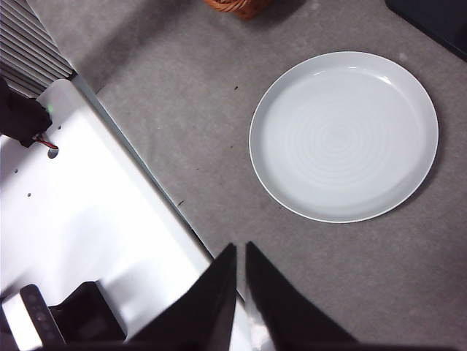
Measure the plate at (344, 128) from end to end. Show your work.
Real size ≈ 18.5 cm
Opposite edges: (249, 137), (437, 137)
Apparent size = 437 − 249 = 188 px
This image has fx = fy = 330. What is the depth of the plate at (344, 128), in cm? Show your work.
Depth = focal length × real size / apparent size = 330 × 18.5 / 188 = 32.5 cm
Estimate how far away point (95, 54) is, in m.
0.503
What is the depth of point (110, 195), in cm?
43.0
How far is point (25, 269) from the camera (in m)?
0.445
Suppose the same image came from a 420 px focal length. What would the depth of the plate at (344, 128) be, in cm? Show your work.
Depth = focal length × real size / apparent size = 420 × 18.5 / 188 = 41.3 cm
